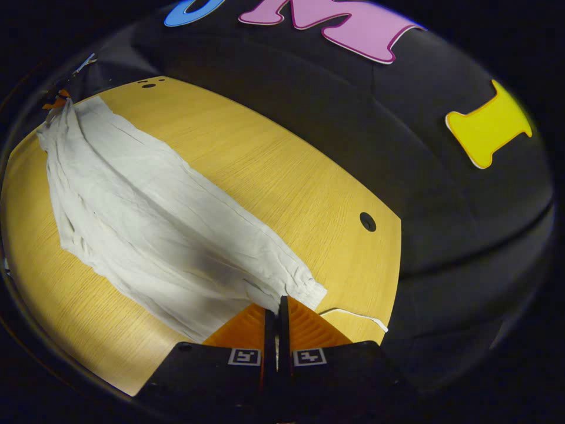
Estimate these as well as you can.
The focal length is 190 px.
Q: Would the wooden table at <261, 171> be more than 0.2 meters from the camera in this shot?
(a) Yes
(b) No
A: (a)
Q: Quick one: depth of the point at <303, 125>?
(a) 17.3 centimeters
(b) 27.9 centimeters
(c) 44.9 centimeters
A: (c)
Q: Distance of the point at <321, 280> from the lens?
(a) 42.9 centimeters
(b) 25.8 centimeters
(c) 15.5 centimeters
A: (b)
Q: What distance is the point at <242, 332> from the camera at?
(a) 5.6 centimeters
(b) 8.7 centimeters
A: (b)
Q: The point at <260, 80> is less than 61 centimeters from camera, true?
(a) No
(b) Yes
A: (b)
